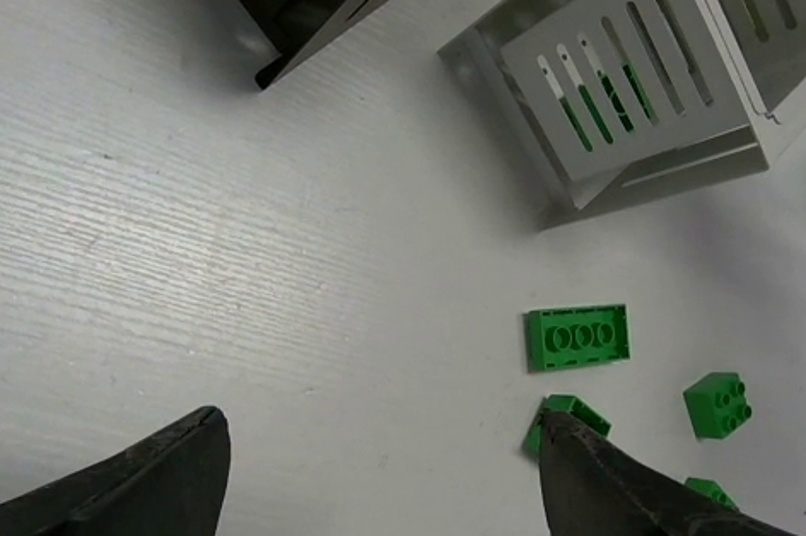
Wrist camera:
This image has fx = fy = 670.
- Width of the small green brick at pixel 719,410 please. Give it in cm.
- roughly 3.5 centimeters
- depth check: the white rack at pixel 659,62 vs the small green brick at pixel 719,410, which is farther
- the small green brick
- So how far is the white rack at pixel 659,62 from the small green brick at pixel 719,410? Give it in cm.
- roughly 22.5 centimeters
